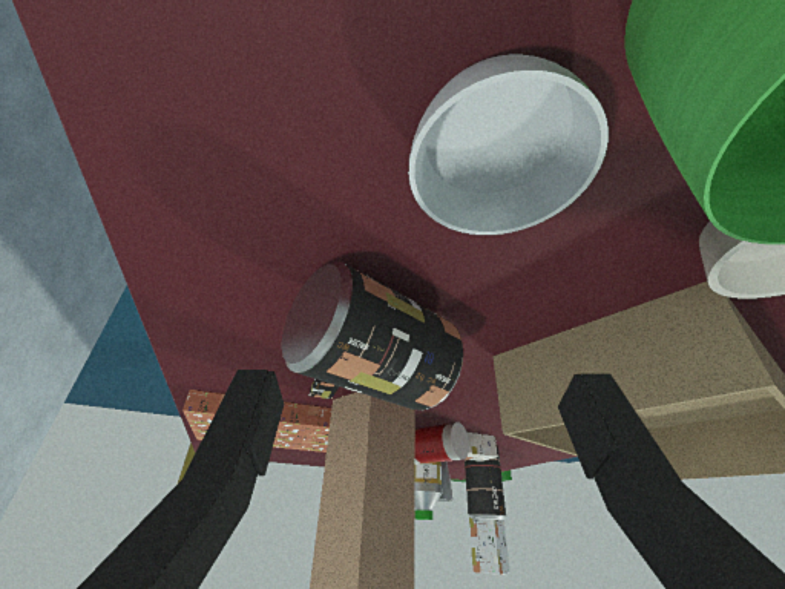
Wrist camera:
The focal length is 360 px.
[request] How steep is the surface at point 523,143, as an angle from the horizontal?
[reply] Approx. 0°.
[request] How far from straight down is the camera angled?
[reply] Approx. 57°.
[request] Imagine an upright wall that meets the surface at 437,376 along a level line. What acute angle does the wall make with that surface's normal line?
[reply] Approx. 49°.
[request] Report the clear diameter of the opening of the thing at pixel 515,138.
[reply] Approx. 7.1 centimetres.
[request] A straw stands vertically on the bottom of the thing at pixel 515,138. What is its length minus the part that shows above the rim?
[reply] Approx. 2.2 centimetres.
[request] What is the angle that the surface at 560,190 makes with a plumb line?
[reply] Approx. 9°.
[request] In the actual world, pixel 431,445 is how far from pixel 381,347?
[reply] Approx. 40.3 centimetres.
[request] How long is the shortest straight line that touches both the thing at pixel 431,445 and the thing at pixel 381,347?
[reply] Approx. 28.7 centimetres.
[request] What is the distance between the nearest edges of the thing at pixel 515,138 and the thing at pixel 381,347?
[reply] Approx. 6.5 centimetres.
